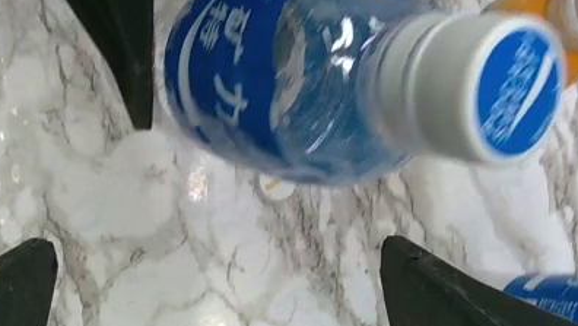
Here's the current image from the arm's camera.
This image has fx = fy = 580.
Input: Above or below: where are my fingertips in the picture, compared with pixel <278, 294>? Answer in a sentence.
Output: The fingertips appear above pixel <278, 294> in the picture.
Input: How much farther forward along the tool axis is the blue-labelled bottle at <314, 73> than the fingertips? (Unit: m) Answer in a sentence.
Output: The remaining forward travel before the fingers are even with the blue-labelled bottle at <314, 73> is 0.022 metres.
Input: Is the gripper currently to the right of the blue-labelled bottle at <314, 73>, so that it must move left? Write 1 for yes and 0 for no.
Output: 0
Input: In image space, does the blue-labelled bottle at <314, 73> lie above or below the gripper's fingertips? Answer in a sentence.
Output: The blue-labelled bottle at <314, 73> appears above the gripper's fingertips in the photo.
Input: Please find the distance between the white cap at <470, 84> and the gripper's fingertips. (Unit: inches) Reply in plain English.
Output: Straight-line range from the fingertips to the white cap at <470, 84>: 3.0 inches.
